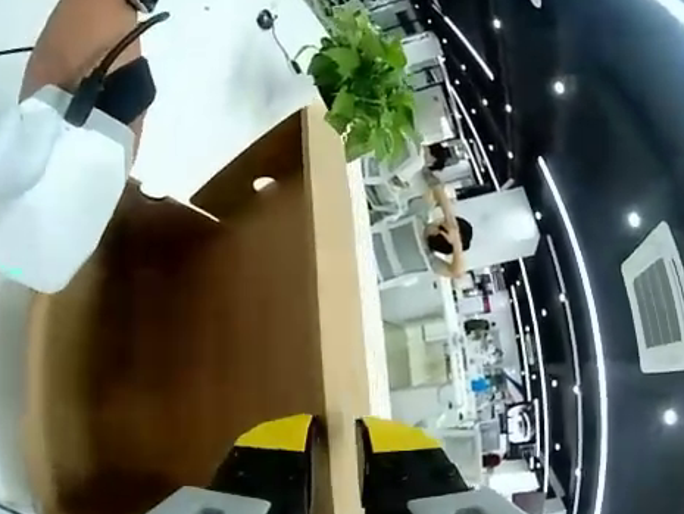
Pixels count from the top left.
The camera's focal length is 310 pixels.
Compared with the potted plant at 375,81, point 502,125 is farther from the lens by 4.3 m.
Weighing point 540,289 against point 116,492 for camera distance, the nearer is point 116,492.
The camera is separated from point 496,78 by 4.2 m.
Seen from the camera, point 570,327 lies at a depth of 3.9 m.
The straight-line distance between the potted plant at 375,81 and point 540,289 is 5.8 m.
